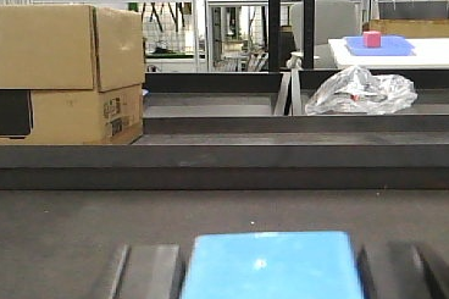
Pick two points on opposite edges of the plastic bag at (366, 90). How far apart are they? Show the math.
Real size ~ 25.7 cm
Endpoints: (317, 90), (414, 90)
Size in pixels = 414 - 317 = 97 px
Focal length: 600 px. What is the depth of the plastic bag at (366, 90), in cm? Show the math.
Depth = focal length * real size / size in pixels = 600 * 25.7 / 97 = 159.0 cm
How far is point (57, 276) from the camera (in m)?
0.718
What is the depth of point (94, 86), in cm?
93.6
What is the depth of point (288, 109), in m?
1.521
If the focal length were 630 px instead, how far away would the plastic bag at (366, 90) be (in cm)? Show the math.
Depth = focal length * real size / size in pixels = 630 * 25.7 / 97 = 166.9 cm
